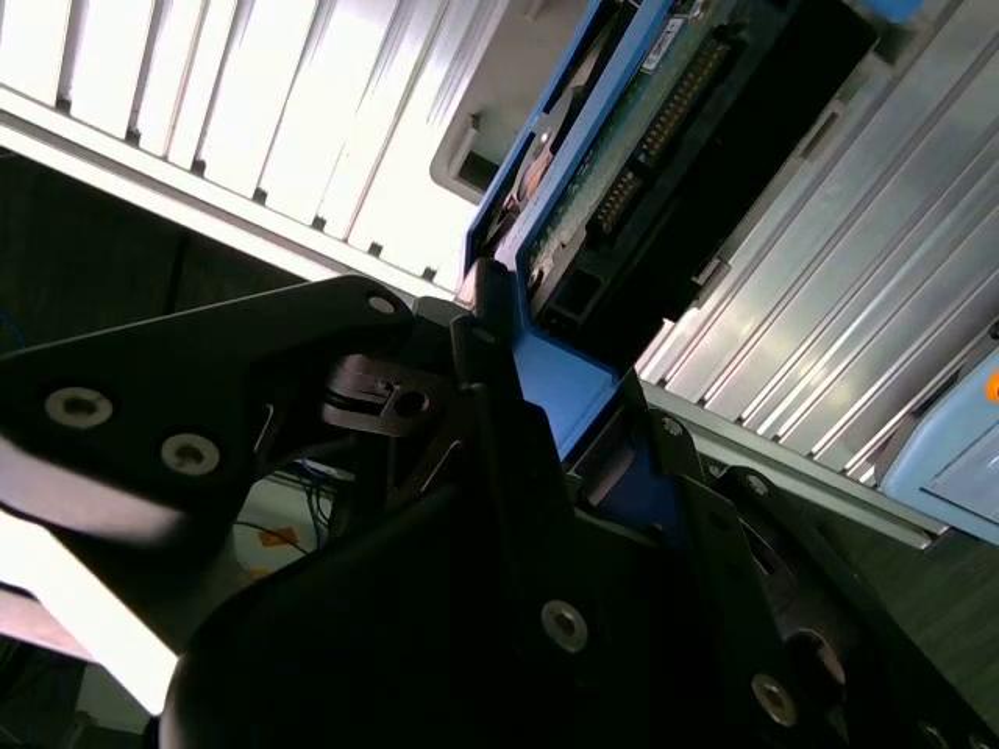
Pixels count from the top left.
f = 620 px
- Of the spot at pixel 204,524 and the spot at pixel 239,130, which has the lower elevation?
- the spot at pixel 239,130
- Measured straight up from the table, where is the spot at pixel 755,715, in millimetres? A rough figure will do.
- 366 millimetres
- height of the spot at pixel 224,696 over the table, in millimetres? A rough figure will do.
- 371 millimetres
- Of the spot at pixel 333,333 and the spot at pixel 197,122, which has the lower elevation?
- the spot at pixel 197,122
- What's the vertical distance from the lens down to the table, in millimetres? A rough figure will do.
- 403 millimetres
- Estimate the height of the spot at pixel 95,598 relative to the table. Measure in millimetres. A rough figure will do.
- 358 millimetres
